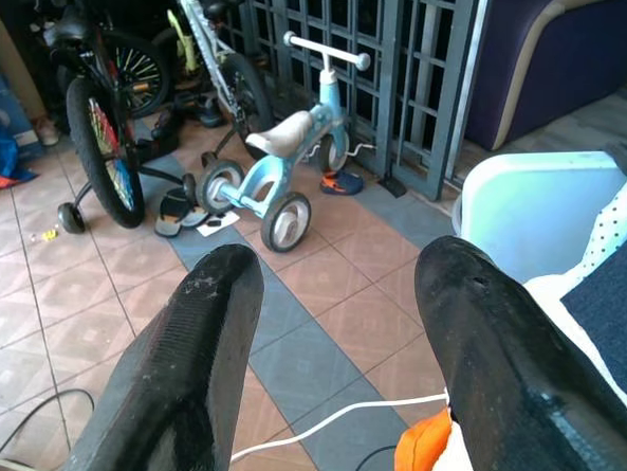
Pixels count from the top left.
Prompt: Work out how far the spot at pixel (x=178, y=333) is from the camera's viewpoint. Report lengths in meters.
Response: About 0.063 m.

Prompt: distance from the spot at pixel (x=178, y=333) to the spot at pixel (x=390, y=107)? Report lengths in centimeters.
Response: About 127.6 cm.

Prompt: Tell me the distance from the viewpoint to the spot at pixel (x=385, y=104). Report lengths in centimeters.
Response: About 125.8 cm.

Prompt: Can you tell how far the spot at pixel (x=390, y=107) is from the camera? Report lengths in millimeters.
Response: About 1253 mm.

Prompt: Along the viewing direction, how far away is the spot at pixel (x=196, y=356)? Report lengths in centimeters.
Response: About 6.1 cm.

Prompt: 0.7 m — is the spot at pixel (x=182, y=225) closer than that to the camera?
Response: No.

